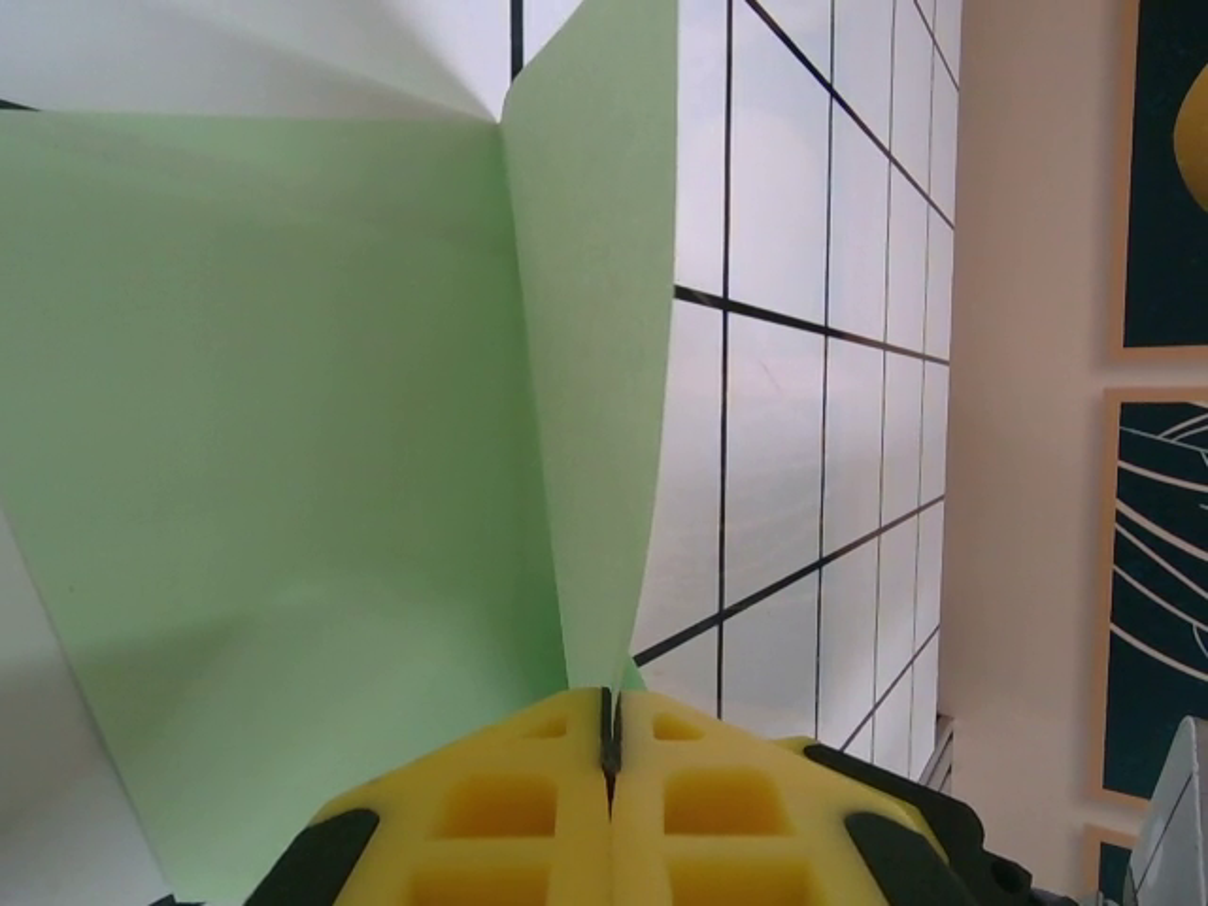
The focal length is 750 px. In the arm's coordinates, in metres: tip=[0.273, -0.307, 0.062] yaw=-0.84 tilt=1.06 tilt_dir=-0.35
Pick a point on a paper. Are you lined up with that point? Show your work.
Paper: pixel (291, 499)
Where the gripper would land if lowered straight down: (340, 658)
Offset right in the picture ≈ -0.009 m
Offset up in the picture ≈ 0.027 m
Picture right, in the arm's axes = (cos(yaw), sin(yaw)) = (cos(-0.84), sin(-0.84)) = (0.667, -0.745)
Picture up, in the arm's axes = (-sin(yaw), cos(yaw)) = (0.745, 0.667)
Move = offset right * picture right + offset up * picture up = -0.009 * (0.667, -0.745) + 0.027 * (0.745, 0.667) = (0.014, 0.025) m
Goal = tip + move = (0.273, -0.307) + (0.014, 0.025) = (0.287, -0.282) m
Length of the move = sqrt(0.014^2 + 0.025^2) = 0.029 m
Lined up (within 0.02 m)? 0.029 >= 0.02, so no
